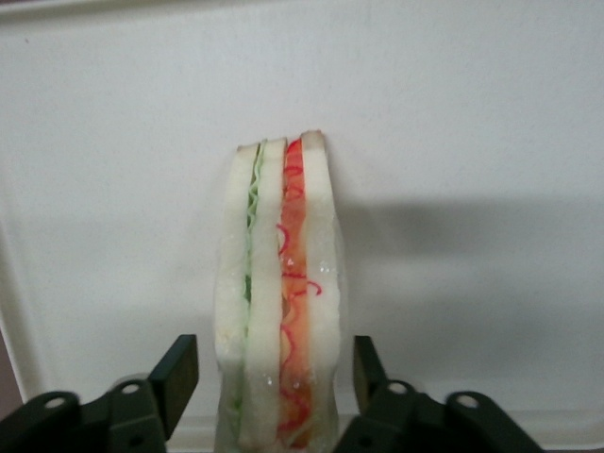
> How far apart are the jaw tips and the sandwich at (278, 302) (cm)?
4.0 cm
